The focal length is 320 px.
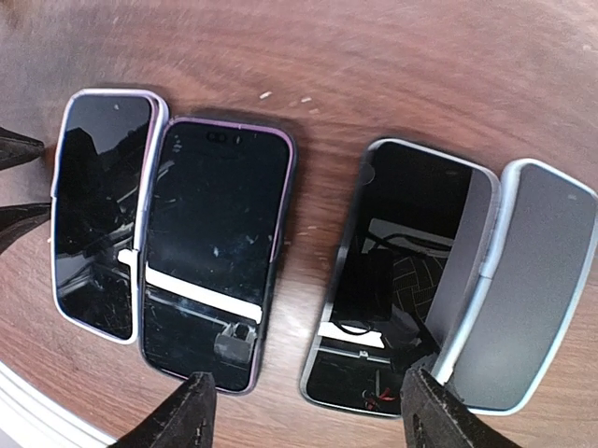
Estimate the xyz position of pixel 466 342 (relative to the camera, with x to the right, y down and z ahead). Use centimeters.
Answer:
(8.8, 6.5, 14.8)

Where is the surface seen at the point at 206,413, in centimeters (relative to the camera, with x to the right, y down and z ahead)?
(-3.2, 6.2, 8.6)

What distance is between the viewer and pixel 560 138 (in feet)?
0.48

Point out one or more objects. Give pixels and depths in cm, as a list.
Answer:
- bare black phone (402,279): 15.0 cm
- pale grey-blue phone case (523,289): 14.2 cm
- purple-edged dark phone (216,252): 15.8 cm

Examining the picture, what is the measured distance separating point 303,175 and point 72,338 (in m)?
0.20

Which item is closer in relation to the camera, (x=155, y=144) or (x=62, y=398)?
(x=155, y=144)

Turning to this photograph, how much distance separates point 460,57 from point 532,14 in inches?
3.06

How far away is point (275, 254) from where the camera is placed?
0.516ft

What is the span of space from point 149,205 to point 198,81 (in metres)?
0.07

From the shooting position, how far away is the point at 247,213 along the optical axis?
15.5 cm

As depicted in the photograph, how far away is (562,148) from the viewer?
147 mm

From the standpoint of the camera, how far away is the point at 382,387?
15.5 cm

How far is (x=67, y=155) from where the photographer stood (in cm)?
15.7

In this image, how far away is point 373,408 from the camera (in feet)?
0.52

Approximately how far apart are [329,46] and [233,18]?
6.0 centimetres

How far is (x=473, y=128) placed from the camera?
151mm

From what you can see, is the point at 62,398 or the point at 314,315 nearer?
the point at 314,315
